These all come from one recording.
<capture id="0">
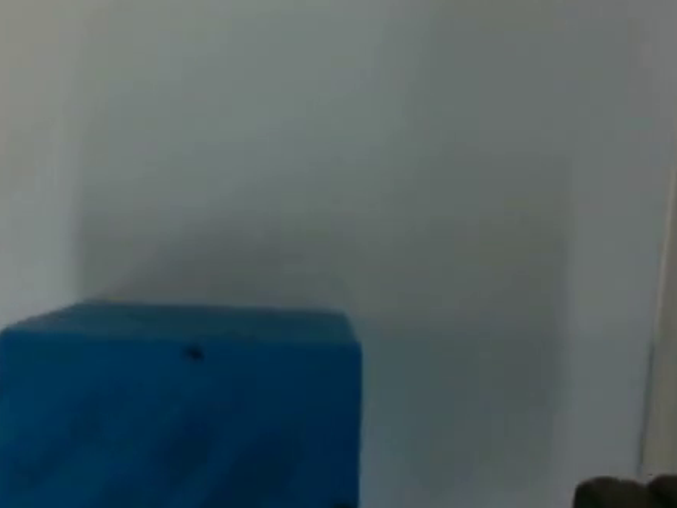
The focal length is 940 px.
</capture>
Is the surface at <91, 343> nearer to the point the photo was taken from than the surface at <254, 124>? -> yes
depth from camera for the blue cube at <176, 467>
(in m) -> 0.125
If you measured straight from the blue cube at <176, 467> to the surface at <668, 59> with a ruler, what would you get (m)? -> 0.119
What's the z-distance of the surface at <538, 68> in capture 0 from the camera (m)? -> 0.180
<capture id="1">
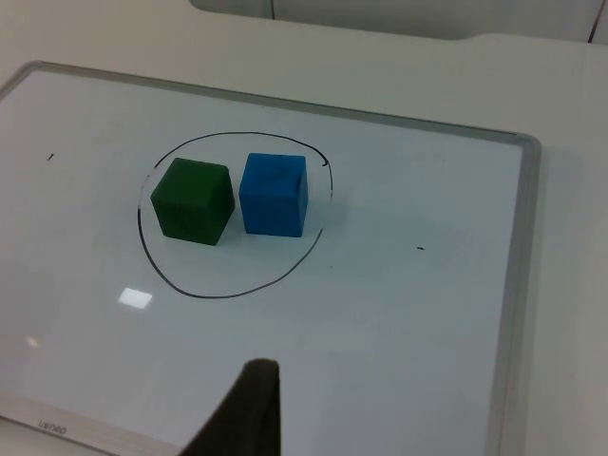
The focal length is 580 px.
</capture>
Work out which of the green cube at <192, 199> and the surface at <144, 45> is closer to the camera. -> green cube at <192, 199>
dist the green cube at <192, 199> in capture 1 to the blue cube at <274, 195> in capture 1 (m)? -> 0.065
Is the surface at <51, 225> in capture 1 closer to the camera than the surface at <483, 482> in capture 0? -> no
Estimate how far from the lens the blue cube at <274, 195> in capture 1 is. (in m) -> 0.453
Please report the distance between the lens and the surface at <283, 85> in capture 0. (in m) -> 0.179
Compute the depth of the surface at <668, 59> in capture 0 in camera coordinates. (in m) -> 0.181
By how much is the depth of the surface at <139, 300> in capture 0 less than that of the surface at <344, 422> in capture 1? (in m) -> 0.207
